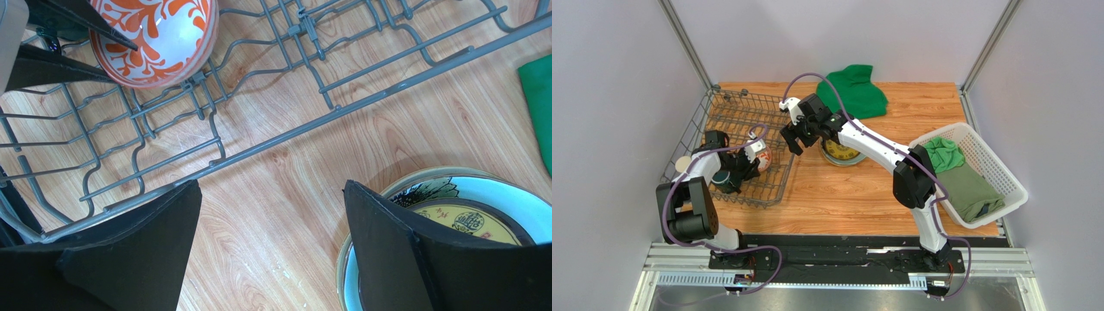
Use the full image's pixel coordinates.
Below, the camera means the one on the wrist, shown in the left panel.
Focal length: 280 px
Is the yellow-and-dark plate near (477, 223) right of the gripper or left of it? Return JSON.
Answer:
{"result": "right"}
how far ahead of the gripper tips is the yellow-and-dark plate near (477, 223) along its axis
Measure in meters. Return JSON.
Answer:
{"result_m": 0.025}
